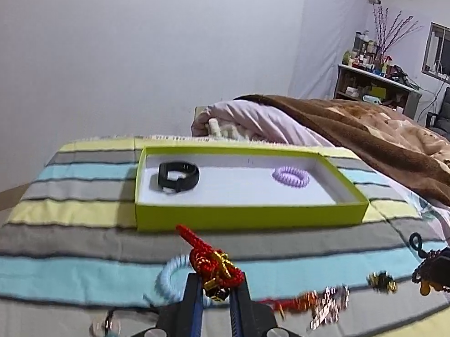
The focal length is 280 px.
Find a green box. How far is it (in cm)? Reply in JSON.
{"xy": [151, 217], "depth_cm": 27.0}
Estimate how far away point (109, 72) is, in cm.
109.8
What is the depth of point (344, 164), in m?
0.483
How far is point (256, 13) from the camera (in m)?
1.353
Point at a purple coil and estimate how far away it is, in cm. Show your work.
Position in the image: (288, 176)
Opposite edges: (272, 172), (309, 180)
Apparent size = √((309 - 272)² + (180 - 172)²) = 38 px
True size ≈ 5.7 cm
Depth = focal length × true size / apparent size = 280 × 5.7 / 38 = 42.0 cm
